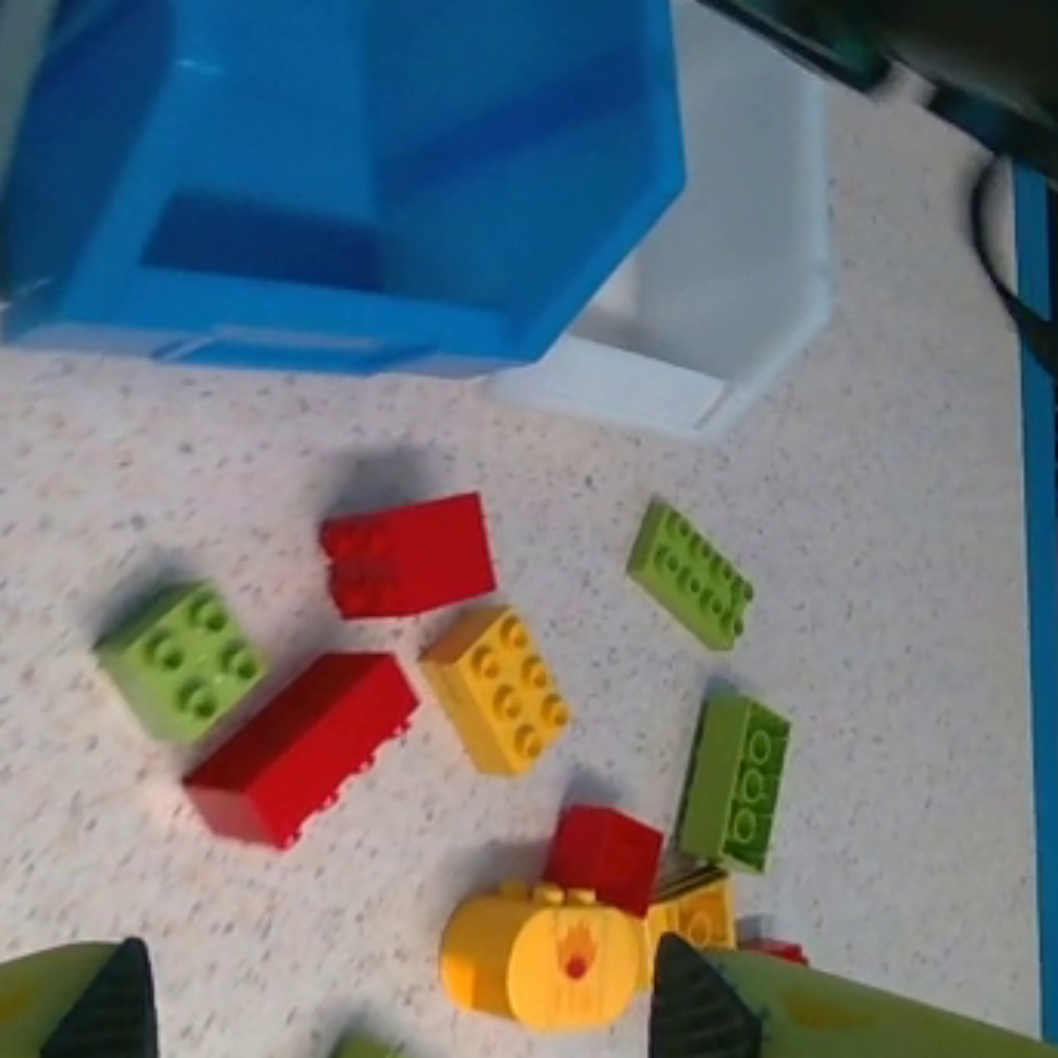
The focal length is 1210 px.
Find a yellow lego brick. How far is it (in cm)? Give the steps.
Position in the image: (488, 673)
Edges: (448, 718), (545, 664)
Apparent size = √((545 − 448)² + (718 − 664)²) = 111 px
Real size ≈ 3.6 cm
Distance = focal length × real size ÷ apparent size = 1210 × 3.6 ÷ 111 = 39.2 cm
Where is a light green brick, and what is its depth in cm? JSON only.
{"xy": [680, 569], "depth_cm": 46.2}
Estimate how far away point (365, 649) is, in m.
0.378
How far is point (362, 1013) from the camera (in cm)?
36.8
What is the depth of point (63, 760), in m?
0.311
